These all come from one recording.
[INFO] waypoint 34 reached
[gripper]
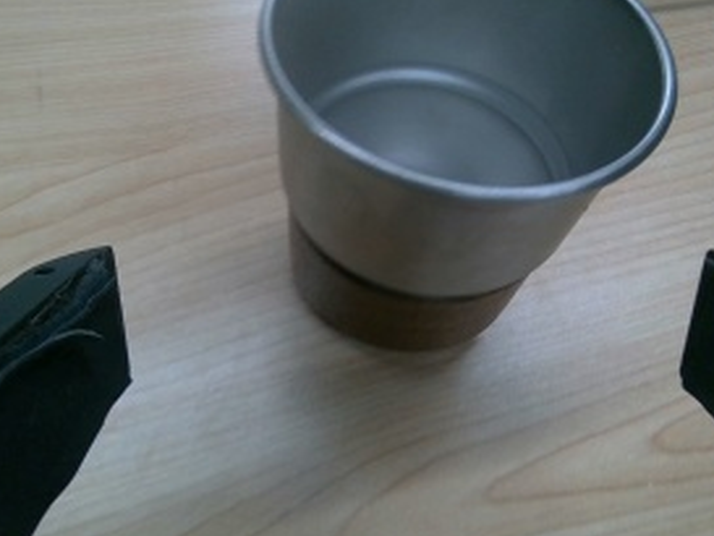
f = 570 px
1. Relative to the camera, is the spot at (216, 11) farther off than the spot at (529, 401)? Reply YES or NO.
YES.
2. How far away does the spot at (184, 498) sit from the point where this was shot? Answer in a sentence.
Relative to the camera, the spot at (184, 498) sits at a depth of 14.0 centimeters.
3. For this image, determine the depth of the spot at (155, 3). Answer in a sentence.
The spot at (155, 3) has a depth from the camera of 23.1 centimeters.
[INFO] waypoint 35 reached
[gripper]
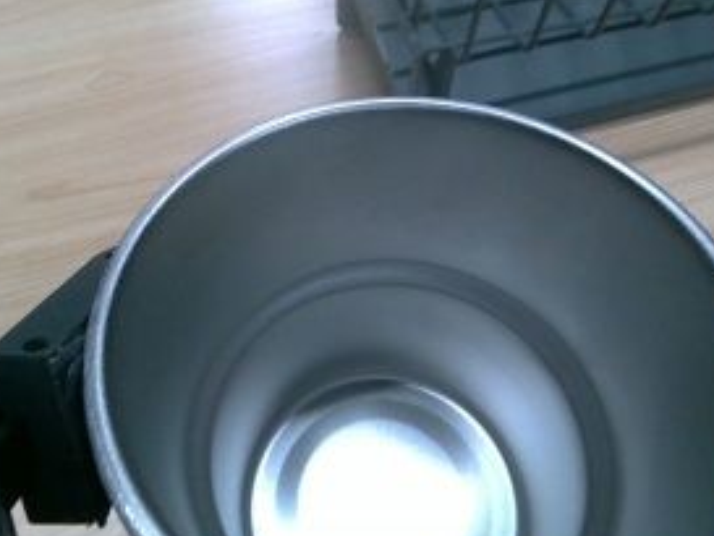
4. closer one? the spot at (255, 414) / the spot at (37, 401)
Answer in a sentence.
The spot at (255, 414) and the spot at (37, 401) differ in depth, and the closer of them is the spot at (37, 401).
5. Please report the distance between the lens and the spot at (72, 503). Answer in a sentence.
Judging by eye, the spot at (72, 503) is 7.3 centimeters from the camera.
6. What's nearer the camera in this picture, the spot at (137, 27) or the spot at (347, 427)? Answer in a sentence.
Of the spot at (137, 27) and the spot at (347, 427), the one in front from the camera's view is the spot at (347, 427).
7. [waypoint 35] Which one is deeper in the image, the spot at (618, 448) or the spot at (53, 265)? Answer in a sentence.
Of the spot at (53, 265) and the spot at (618, 448), the one sitting further away is the spot at (53, 265).
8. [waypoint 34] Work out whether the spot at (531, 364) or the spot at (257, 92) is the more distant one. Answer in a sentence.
Of the spot at (531, 364) and the spot at (257, 92), the more distant from the viewpoint is the spot at (257, 92).
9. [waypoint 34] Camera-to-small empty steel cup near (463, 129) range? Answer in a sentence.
The estimated depth of the small empty steel cup near (463, 129) from the camera is 15.0 centimeters.
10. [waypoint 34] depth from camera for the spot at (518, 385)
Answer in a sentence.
The spot at (518, 385) appears at a camera distance of 16.2 centimeters.
